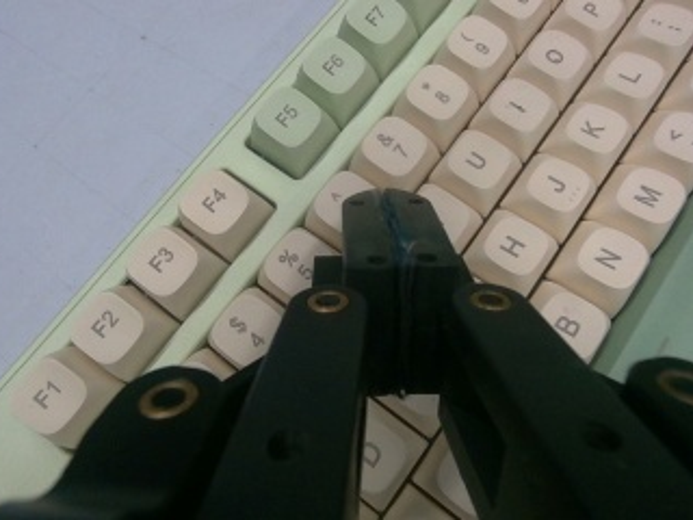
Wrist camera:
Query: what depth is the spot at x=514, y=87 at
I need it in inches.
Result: 4.7
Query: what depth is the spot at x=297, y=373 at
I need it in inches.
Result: 2.5
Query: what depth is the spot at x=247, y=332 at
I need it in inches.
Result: 4.2
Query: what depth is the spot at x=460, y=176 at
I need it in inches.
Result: 4.5
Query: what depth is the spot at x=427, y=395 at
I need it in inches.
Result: 3.7
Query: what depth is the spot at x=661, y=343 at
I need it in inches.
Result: 3.9
